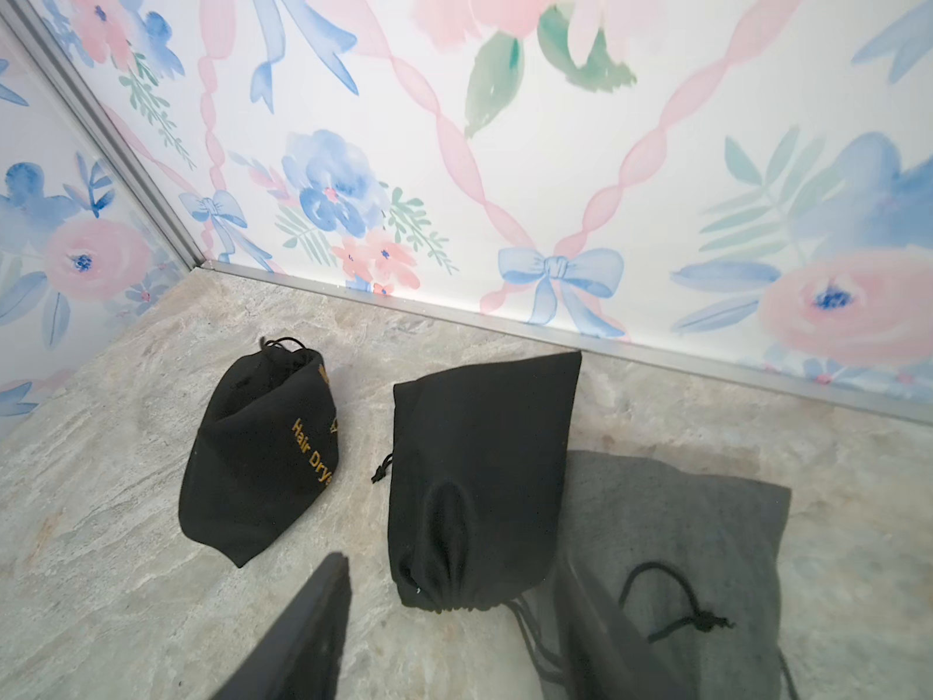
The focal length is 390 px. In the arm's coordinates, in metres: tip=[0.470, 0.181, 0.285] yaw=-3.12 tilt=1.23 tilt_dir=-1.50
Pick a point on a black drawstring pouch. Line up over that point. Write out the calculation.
Black drawstring pouch: at (261, 468)
Going straight down, the gripper lands at: (508, 695)
Gap right in the picture ≈ -0.193 m
Gap up in the picture ≈ 0.133 m
Picture right, in the arm's axes = (cos(yaw), sin(yaw)) = (cos(-3.12), sin(-3.12)) = (-1.000, -0.022)
Picture up, in the arm's axes = (-sin(yaw), cos(yaw)) = (0.022, -1.000)
Move = gap right × picture right + gap up × picture up = -0.193 × (-1.000, -0.022) + 0.133 × (0.022, -1.000) = (0.196, -0.129) m
New position = tip + move = (0.470, 0.181) + (0.196, -0.129) = (0.666, 0.052) m
Distance to move = √(0.196² + (-0.129)²) = 0.235 m
Lined up already (within 0.02 m)? 0.235 ≥ 0.02, so no
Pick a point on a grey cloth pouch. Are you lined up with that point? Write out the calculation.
Grey cloth pouch: at (642, 511)
Going straight down, the gripper lands at: (508, 695)
Gap right in the picture ≈ 0.113 m
Gap up in the picture ≈ 0.095 m
Picture right, in the arm's axes = (cos(yaw), sin(yaw)) = (cos(-3.12), sin(-3.12)) = (-1.000, -0.022)
Picture up, in the arm's axes = (-sin(yaw), cos(yaw)) = (0.022, -1.000)
Move = gap right × picture right + gap up × picture up = 0.113 × (-1.000, -0.022) + 0.095 × (0.022, -1.000) = (-0.111, -0.097) m
New position = tip + move = (0.470, 0.181) + (-0.111, -0.097) = (0.359, 0.084) m
Distance to move = √((-0.111)² + (-0.097)²) = 0.147 m
Lined up (within 0.02 m)? 0.147 ≥ 0.02, so no
